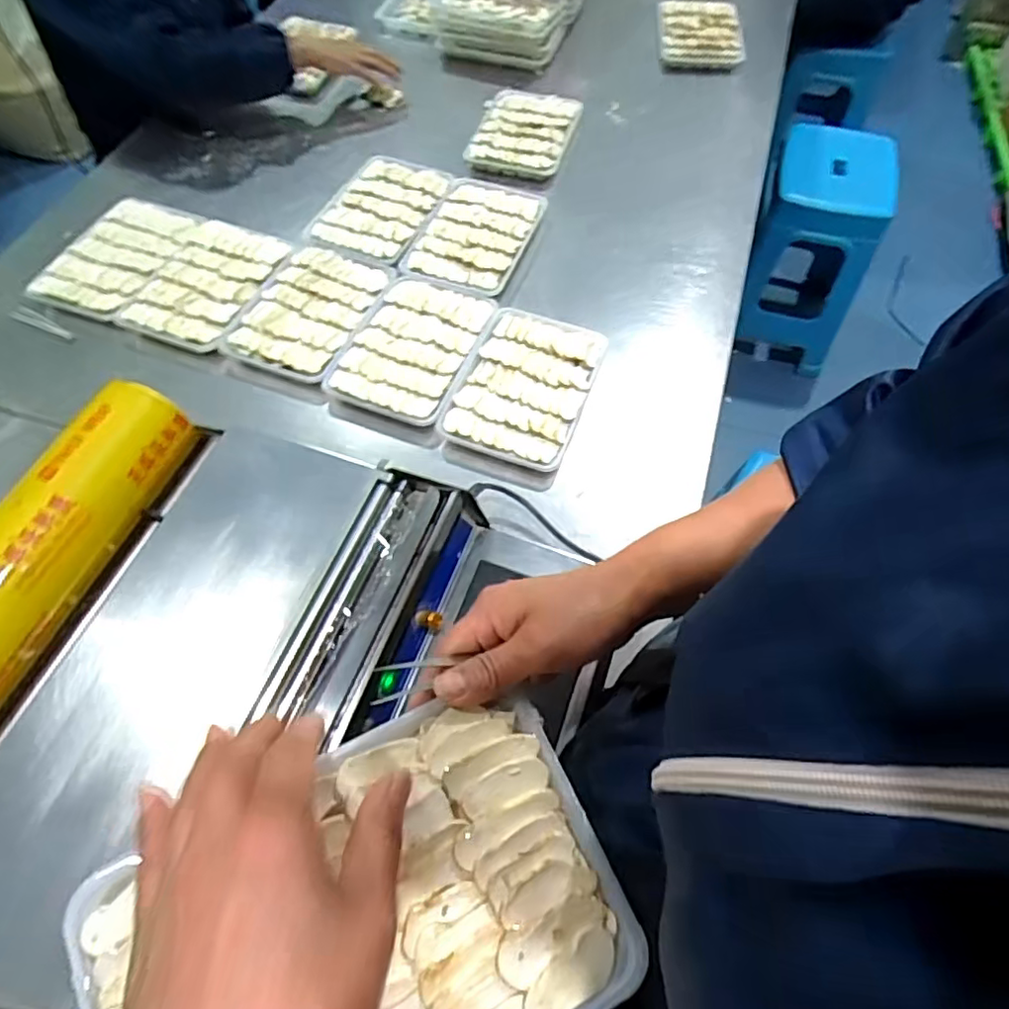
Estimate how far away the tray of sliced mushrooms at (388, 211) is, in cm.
92.8
